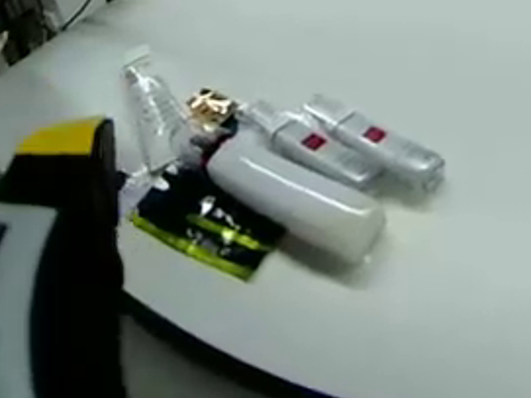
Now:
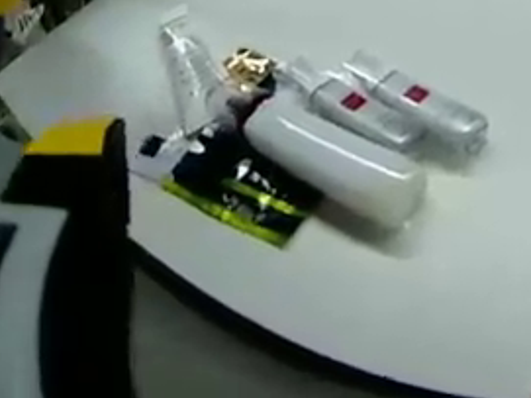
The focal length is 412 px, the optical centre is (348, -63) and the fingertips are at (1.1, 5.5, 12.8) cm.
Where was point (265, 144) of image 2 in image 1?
[228, 182]
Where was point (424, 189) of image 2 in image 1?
[383, 224]
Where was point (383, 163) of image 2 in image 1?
[342, 200]
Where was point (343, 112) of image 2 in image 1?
[304, 152]
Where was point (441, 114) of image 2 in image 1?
[399, 154]
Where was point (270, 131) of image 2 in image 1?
[233, 170]
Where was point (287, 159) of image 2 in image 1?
[249, 197]
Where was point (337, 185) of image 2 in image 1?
[299, 221]
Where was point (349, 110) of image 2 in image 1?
[310, 150]
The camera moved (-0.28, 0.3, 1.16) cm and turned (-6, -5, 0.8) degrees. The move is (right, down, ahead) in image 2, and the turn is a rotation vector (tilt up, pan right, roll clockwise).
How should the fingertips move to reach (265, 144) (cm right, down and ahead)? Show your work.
In image 1: (228, 182)
Lens distortion: too large to triangulate
Depth ≈ 23.7 cm
Right of the camera ≈ -5.3 cm
Down from the camera ≈ 13.3 cm
Offset = (right, down, depth) − fingertips = (-5.3, 13.3, 23.7) − (1.1, 5.5, 12.8) = (-6.4, 7.8, 10.9) cm
Between the fingers? no
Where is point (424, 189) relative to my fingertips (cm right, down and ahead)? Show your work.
In image 1: (383, 224)
Lens distortion: too large to triangulate
Depth ≈ 20.2 cm
Right of the camera ≈ 4.4 cm
Down from the camera ≈ 14.5 cm
Offset = (right, down, depth) − fingertips = (4.4, 14.5, 20.2) − (1.1, 5.5, 12.8) = (3.3, 9.0, 7.4) cm
Between the fingers? no
